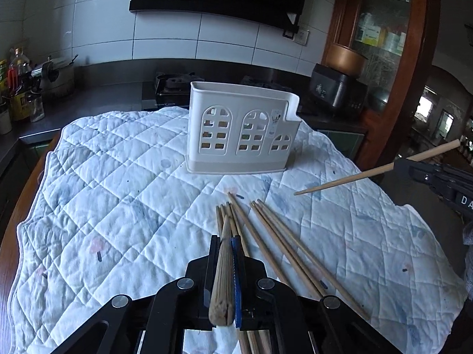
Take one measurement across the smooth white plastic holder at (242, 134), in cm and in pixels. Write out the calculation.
Physical size: about 15.8 cm
Edge pixels: (241, 174), (246, 85)
Size in pixels = sqrt((246 - 241)^2 + (174 - 85)^2) = 89 px
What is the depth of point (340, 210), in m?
0.347
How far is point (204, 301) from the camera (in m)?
0.068
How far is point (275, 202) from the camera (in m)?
0.334
